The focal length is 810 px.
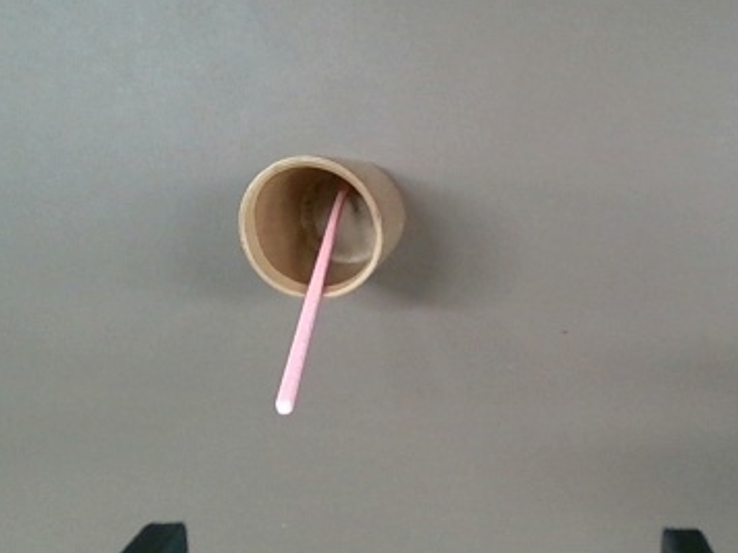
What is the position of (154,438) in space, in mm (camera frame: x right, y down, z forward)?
(-158, 121, 634)

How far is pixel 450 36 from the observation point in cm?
55.8

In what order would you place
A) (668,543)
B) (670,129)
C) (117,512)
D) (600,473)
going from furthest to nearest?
(117,512), (600,473), (670,129), (668,543)

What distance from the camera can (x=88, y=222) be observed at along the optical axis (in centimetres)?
61.7

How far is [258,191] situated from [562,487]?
318 mm

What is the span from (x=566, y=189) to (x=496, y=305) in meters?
0.098

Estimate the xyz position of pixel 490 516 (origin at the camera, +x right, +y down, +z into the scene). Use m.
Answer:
(0.093, 0.182, 0.604)

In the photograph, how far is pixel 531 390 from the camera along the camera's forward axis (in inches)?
23.04

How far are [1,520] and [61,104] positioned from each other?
0.321 m

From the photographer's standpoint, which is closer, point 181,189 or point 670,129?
point 670,129

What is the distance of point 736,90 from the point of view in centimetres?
53.2

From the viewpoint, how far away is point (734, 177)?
21.29 inches

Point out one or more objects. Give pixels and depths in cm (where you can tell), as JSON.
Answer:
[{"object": "chopstick", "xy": [307, 326], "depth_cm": 44.1}, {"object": "tan cup", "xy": [314, 224]}]

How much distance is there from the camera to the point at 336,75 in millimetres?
574

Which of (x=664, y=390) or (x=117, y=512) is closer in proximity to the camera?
(x=664, y=390)

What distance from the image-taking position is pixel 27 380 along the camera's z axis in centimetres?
64.2

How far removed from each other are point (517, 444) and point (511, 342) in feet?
0.255

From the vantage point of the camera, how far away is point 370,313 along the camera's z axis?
596 mm
